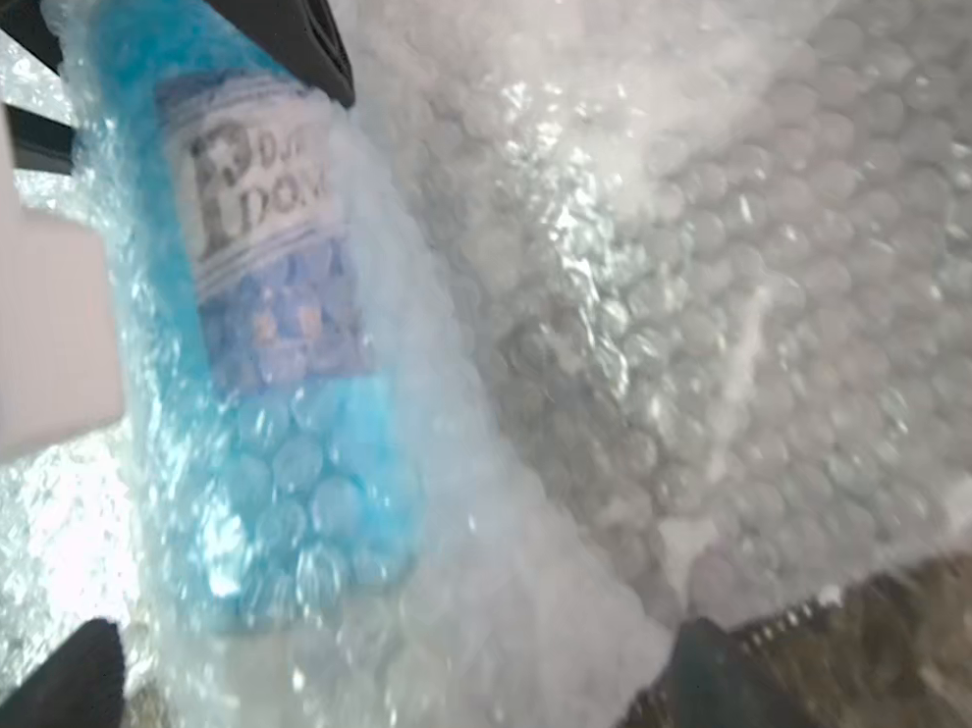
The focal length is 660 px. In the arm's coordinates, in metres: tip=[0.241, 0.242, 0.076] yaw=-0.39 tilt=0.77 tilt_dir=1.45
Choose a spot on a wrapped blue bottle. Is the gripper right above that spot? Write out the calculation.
Wrapped blue bottle: pixel (273, 320)
Where the gripper would land: (465, 585)
Error right in the image ≈ -0.031 m
Error up in the image ≈ 0.051 m
Image right, in the arm's axes = (cos(yaw), sin(yaw)) = (cos(-0.39), sin(-0.39)) = (0.925, -0.380)
Image up, in the arm's axes = (-sin(yaw), cos(yaw)) = (0.380, 0.925)
Move = error right × image right + error up × image up = -0.031 × (0.925, -0.380) + 0.051 × (0.380, 0.925) = (-0.009, 0.059) m
Goal = tip + move = (0.241, 0.242) + (-0.009, 0.059) = (0.232, 0.301) m
Length of the move = √((-0.009)² + 0.059²) = 0.060 m
Lined up (within 0.02 m)? 0.060 ≥ 0.02, so no
